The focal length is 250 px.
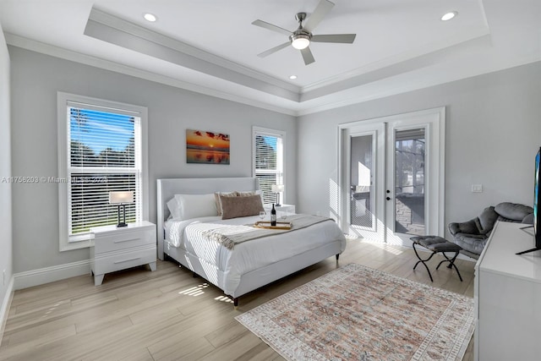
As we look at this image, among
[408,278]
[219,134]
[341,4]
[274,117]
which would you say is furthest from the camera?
[274,117]

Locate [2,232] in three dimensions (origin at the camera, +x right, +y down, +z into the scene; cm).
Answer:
(-250, 48, 231)

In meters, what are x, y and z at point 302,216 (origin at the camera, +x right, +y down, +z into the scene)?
(0.49, 0.55, 3.81)

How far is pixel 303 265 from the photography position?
316 centimetres

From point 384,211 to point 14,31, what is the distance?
579 centimetres

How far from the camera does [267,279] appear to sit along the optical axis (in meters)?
2.73

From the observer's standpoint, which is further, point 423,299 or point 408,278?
point 408,278

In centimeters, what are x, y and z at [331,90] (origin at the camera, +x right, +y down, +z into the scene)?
(116, -169, 468)

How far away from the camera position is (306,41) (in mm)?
2727

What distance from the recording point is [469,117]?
375 centimetres

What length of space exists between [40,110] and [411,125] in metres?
5.40

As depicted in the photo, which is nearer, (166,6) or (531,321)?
(531,321)

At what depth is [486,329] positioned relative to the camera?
1.29 metres

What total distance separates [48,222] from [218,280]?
7.51ft

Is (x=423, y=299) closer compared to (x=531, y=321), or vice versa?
(x=531, y=321)

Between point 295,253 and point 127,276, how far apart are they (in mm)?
2228

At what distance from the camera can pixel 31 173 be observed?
293cm

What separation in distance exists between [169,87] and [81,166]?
1.74 meters

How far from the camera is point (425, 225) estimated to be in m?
4.24

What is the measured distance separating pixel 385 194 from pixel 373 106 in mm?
1705

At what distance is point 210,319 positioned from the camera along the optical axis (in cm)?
230

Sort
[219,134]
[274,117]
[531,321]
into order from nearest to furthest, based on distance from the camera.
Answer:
[531,321]
[219,134]
[274,117]

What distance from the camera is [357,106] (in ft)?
16.4
